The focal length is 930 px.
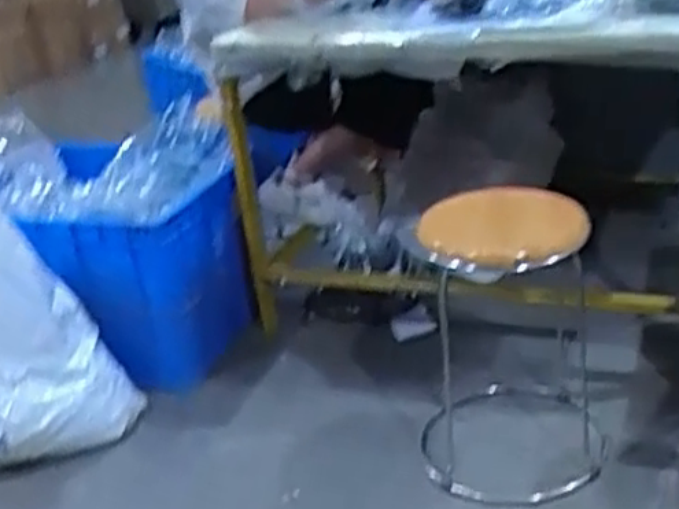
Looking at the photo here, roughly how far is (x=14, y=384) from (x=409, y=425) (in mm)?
739

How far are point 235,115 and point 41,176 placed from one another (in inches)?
19.41

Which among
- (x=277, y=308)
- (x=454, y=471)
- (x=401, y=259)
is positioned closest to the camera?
(x=454, y=471)

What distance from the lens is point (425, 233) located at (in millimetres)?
1616

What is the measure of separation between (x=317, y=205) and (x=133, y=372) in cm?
57.5

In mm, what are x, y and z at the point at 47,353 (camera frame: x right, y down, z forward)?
(-547, 186, 1797)

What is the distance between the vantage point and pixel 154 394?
2143mm

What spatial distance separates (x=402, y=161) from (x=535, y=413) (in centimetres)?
109.9

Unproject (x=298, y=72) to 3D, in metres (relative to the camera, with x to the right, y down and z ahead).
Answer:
(-0.088, -0.397, 2.033)

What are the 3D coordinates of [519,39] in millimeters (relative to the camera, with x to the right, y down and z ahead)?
(344, -412, 1756)

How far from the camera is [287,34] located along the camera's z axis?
1.803m

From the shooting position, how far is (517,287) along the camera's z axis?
2.017 meters

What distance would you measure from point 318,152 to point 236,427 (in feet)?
3.164

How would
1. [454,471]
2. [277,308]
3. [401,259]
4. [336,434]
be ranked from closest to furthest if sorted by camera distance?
[454,471] < [336,434] < [401,259] < [277,308]

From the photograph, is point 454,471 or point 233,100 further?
point 233,100

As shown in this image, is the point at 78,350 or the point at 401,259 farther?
the point at 401,259

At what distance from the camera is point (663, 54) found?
168.9cm

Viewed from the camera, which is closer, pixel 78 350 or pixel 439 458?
pixel 439 458

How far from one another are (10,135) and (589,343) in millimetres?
1592

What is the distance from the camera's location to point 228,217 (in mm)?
2218

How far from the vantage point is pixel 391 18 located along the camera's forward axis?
1862 mm

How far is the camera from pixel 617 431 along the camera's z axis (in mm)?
1720

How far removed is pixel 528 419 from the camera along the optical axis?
181.7 centimetres
